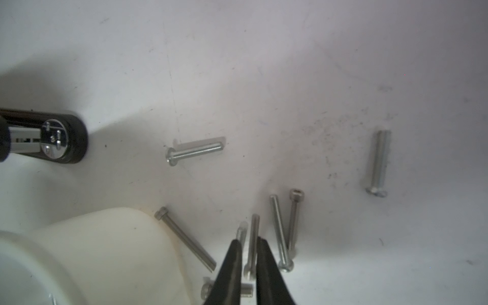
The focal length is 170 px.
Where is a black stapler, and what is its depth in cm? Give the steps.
Location: (52, 140)
Edges: (43, 159), (44, 112)
Span in the image = sqrt((44 - 43)^2 + (159 - 112)^2) = 47 px
Physical span: about 3.5 cm
Distance from the camera = focal length * physical span / span in the image = 170 * 3.5 / 47 = 12.7 cm
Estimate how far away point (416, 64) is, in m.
0.09
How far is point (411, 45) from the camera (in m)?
0.09
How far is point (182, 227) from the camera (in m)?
0.12
